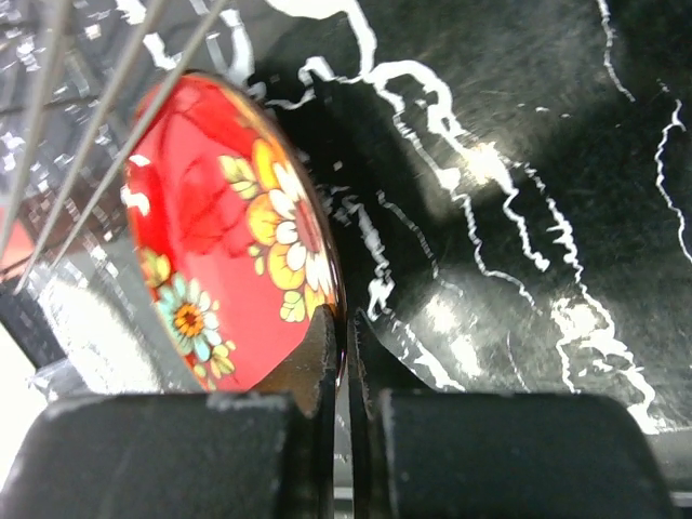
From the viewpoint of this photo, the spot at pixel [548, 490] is 0.029 meters away.
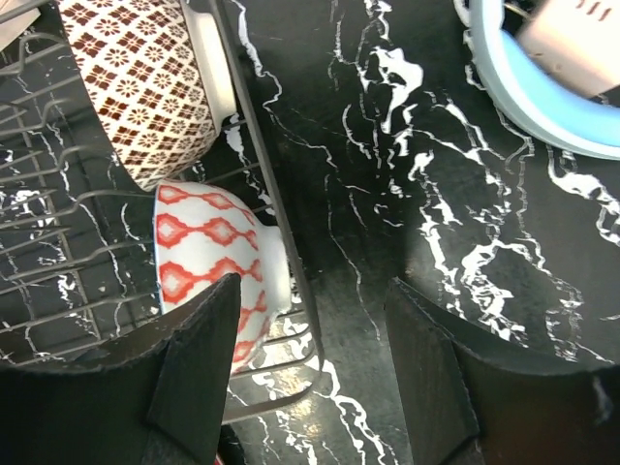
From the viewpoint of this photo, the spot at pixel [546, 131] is 0.210 meters away.
